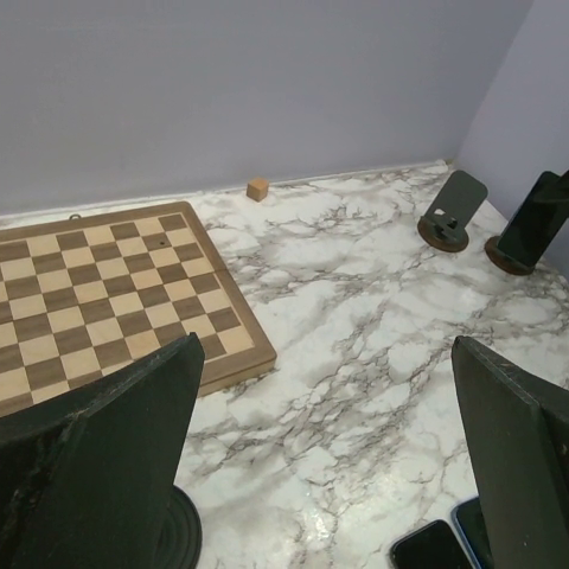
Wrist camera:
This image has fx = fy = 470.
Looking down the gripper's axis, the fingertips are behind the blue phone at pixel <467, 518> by 4.4 cm.
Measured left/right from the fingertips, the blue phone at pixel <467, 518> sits 13.3 cm right.
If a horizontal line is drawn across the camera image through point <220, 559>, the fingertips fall above it.
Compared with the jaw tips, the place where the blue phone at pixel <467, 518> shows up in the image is lower.
